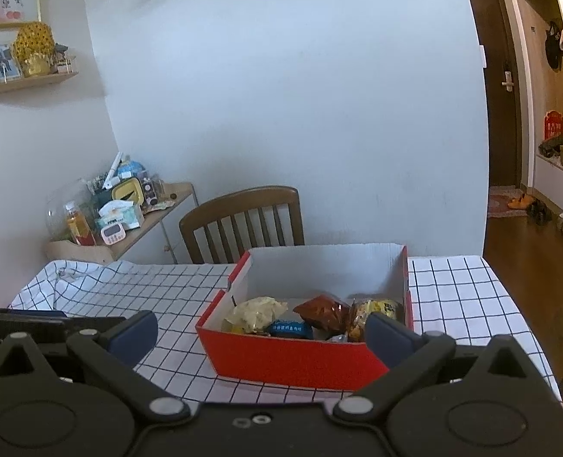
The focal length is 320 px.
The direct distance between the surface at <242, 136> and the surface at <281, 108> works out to 7.9 inches.
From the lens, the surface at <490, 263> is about 67.3 inches away.
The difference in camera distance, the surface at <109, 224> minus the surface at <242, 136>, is -11.5 inches.
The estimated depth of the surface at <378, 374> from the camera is 13.8 inches.
